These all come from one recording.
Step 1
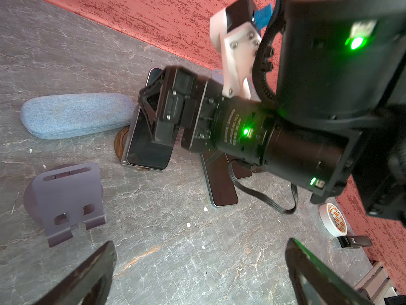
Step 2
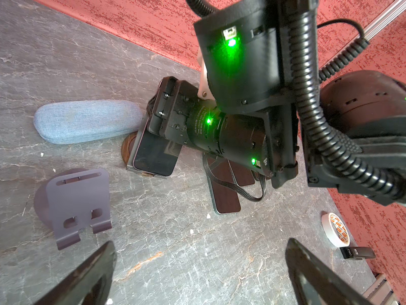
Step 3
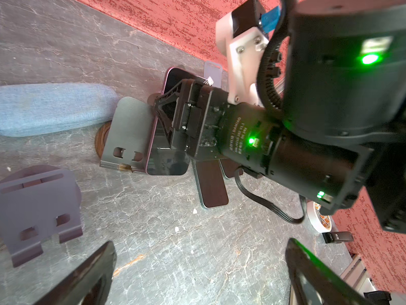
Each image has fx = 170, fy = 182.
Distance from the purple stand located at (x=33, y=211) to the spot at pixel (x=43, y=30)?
From the spot at pixel (x=43, y=30) to the purple stand located at (x=33, y=211) it is 32.2 cm.
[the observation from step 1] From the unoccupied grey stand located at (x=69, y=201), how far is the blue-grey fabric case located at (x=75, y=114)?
The segment joining the unoccupied grey stand located at (x=69, y=201) and the blue-grey fabric case located at (x=75, y=114) has a length of 13.7 cm.
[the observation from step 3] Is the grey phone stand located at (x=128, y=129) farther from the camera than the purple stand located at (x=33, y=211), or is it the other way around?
Seen from the camera, of the grey phone stand located at (x=128, y=129) and the purple stand located at (x=33, y=211) the further one is the grey phone stand.
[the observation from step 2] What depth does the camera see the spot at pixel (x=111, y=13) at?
Measured from the camera, the spot at pixel (x=111, y=13) is 45.3 cm away.
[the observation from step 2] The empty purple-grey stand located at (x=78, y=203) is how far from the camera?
Seen from the camera, the empty purple-grey stand located at (x=78, y=203) lies at a depth of 19.9 cm.
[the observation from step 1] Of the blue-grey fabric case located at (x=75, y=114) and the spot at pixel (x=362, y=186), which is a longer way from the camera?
Of the blue-grey fabric case located at (x=75, y=114) and the spot at pixel (x=362, y=186), the camera is farther from the blue-grey fabric case located at (x=75, y=114).
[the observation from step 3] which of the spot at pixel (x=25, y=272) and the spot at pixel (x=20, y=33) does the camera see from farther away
Of the spot at pixel (x=25, y=272) and the spot at pixel (x=20, y=33), the camera is farther from the spot at pixel (x=20, y=33).
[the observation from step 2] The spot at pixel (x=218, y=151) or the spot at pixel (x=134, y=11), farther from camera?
Of the spot at pixel (x=218, y=151) and the spot at pixel (x=134, y=11), the camera is farther from the spot at pixel (x=134, y=11).
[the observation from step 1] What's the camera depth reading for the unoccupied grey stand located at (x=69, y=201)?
The unoccupied grey stand located at (x=69, y=201) is at a depth of 19.5 cm.
